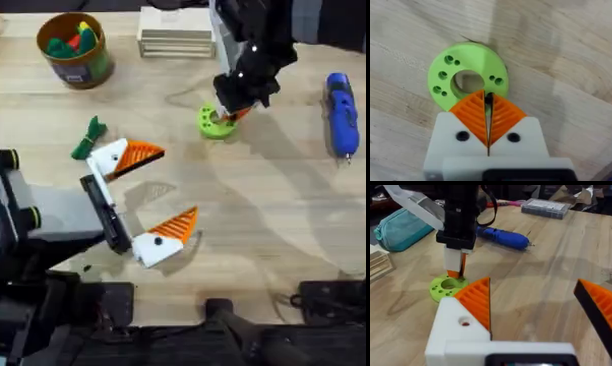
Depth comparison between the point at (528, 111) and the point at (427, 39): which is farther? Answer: The point at (528, 111)
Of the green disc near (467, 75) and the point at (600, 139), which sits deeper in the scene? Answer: The point at (600, 139)
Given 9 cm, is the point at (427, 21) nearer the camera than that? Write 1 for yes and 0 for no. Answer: 0
